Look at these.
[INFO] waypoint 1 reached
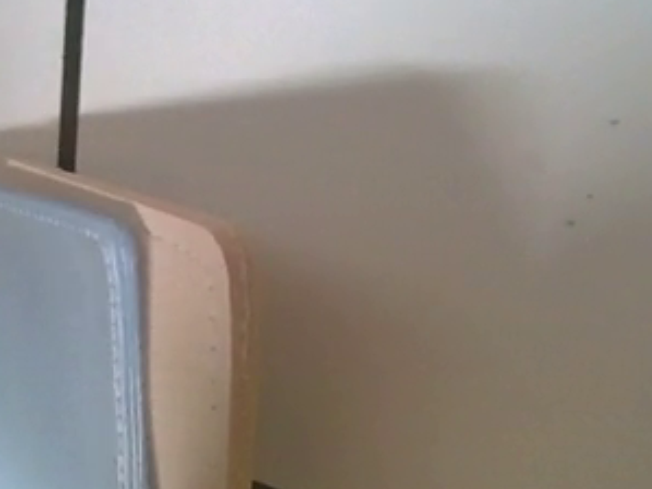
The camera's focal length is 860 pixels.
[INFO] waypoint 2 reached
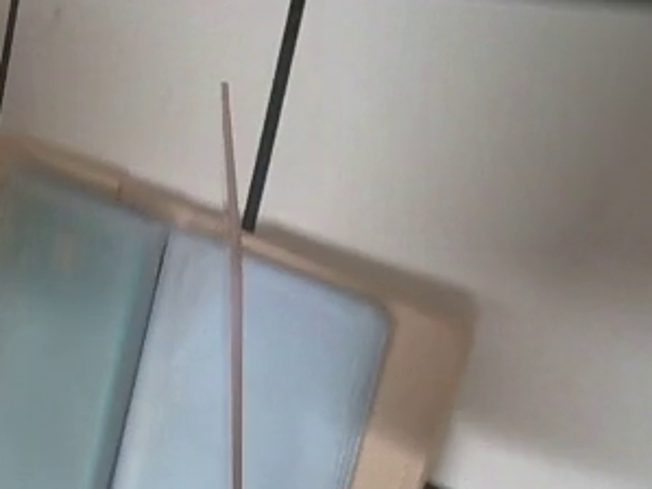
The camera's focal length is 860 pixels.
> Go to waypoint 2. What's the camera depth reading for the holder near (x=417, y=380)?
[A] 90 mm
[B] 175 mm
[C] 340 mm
B
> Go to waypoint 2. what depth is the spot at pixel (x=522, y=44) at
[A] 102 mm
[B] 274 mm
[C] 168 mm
C
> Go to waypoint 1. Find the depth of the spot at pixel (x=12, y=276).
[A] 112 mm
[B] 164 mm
A
